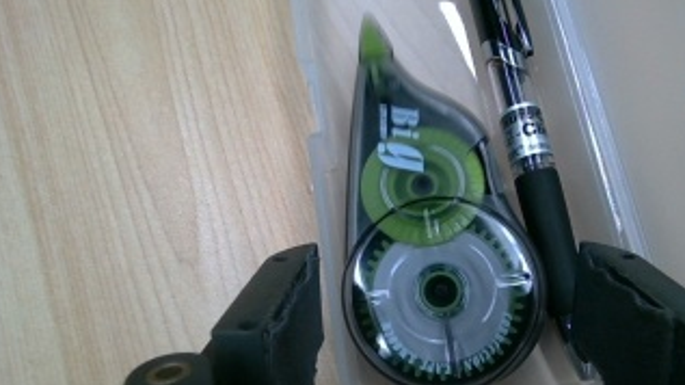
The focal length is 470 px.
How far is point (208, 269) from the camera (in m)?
0.129
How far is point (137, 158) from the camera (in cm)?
13.7
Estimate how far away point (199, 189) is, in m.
0.135
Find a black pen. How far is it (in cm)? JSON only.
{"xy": [504, 40], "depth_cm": 13.6}
